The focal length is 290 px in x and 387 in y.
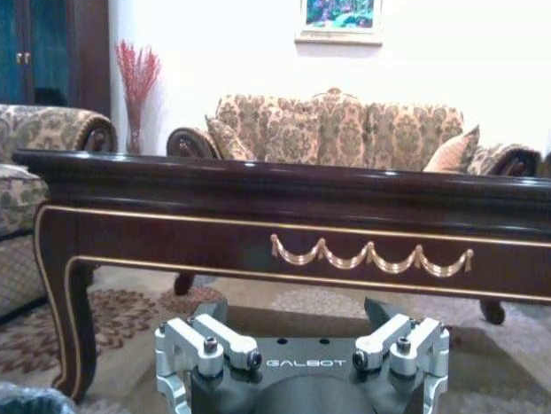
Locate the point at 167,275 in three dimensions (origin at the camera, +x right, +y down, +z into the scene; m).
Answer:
(-0.598, 0.285, 1.611)

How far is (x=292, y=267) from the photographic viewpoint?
0.662 metres

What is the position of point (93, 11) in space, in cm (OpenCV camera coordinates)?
(-157.1, -126.2, 251.7)

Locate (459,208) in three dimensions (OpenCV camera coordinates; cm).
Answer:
(39.8, 0.3, 60.6)

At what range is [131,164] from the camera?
2.164 ft

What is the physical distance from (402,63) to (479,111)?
72.4 cm

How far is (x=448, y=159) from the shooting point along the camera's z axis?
185.3 centimetres

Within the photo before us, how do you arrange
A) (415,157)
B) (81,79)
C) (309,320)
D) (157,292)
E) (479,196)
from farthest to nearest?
(81,79), (415,157), (157,292), (309,320), (479,196)

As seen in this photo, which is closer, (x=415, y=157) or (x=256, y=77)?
(x=415, y=157)

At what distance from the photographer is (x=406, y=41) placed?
2437 mm

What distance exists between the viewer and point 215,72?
8.697 ft

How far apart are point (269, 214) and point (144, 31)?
2.671 metres

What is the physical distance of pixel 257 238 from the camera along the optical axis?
2.190 ft

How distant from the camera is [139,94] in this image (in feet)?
8.502

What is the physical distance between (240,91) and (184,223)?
2.122 m

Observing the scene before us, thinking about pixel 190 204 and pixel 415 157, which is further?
pixel 415 157

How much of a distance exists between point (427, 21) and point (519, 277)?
234.4 centimetres

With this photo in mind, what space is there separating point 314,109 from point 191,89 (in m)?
1.178

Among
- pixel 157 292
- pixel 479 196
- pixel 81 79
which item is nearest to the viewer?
pixel 479 196

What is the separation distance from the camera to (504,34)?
7.642 feet

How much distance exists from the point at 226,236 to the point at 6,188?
0.846 m

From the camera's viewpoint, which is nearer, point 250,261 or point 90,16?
point 250,261

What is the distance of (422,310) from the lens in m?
1.336
